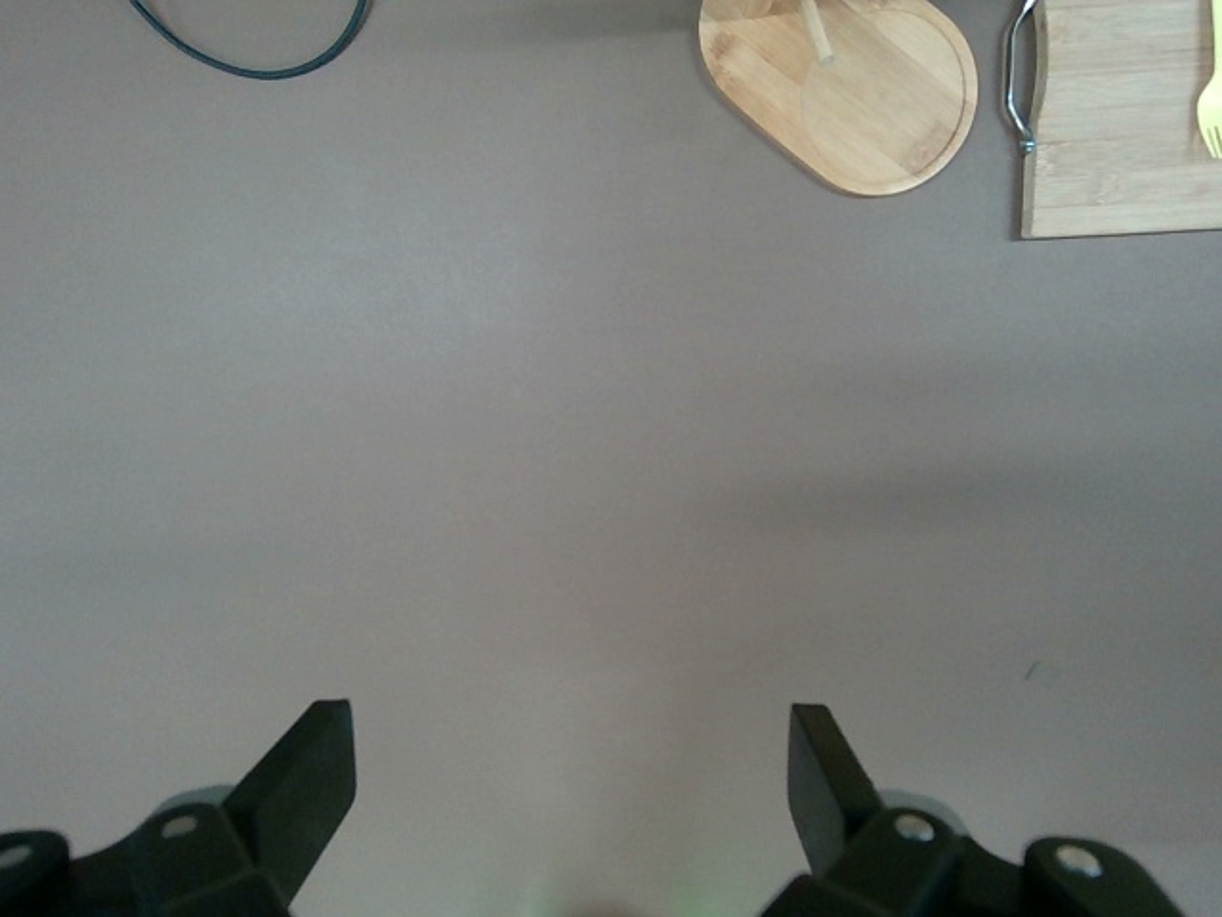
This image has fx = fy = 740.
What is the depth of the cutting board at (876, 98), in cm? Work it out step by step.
Actual size ≈ 18.3 cm
Opposite edges: (726, 98), (976, 98)
Size in the image = 976 - 726 = 250 px
Depth = focal length × actual size / size in the image = 740 × 18.3 / 250 = 54.2 cm
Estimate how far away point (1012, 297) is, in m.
0.574
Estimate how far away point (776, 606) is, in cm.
63.0
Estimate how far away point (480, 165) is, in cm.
57.1
